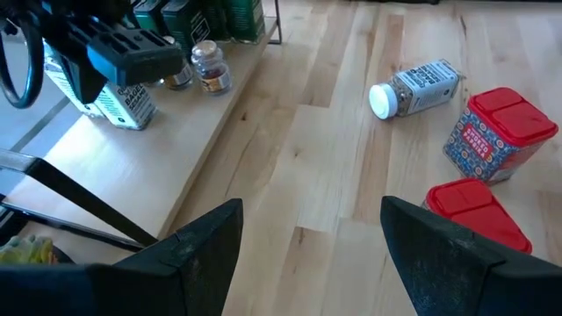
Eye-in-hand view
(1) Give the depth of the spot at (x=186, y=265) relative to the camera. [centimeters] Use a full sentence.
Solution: Seen from the camera, the spot at (x=186, y=265) lies at a depth of 6.1 centimeters.
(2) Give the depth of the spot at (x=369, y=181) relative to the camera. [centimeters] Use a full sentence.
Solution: Seen from the camera, the spot at (x=369, y=181) lies at a depth of 32.9 centimeters.
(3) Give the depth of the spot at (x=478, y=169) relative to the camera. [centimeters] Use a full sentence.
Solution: Seen from the camera, the spot at (x=478, y=169) lies at a depth of 29.4 centimeters.
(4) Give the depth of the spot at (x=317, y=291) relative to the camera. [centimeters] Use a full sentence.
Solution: Seen from the camera, the spot at (x=317, y=291) lies at a depth of 26.6 centimeters.
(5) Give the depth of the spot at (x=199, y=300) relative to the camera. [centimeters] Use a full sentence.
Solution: Seen from the camera, the spot at (x=199, y=300) lies at a depth of 6.8 centimeters.
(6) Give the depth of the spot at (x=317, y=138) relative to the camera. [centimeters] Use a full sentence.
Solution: Seen from the camera, the spot at (x=317, y=138) lies at a depth of 37.3 centimeters.
